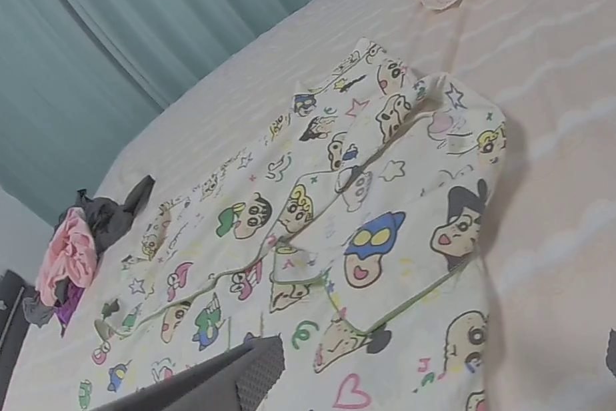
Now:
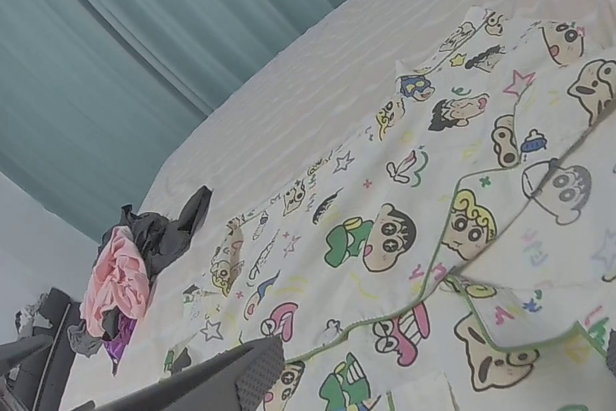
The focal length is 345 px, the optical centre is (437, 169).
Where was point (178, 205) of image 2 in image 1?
[126, 191]
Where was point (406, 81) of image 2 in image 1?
[298, 99]
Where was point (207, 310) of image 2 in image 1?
[137, 272]
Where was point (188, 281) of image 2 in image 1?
[126, 252]
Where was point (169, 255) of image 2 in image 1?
[115, 234]
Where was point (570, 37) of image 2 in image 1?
[395, 74]
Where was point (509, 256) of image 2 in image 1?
[316, 231]
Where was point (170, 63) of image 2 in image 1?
[132, 56]
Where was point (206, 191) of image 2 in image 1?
[150, 180]
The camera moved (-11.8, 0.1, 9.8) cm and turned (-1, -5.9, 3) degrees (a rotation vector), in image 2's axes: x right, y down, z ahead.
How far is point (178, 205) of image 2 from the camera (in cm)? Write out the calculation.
In image 1: (126, 191)
Lens distortion: too large to triangulate
Depth: about 73.7 cm
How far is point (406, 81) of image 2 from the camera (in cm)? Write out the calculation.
In image 1: (298, 99)
Lens distortion: too large to triangulate
Depth: about 38.6 cm
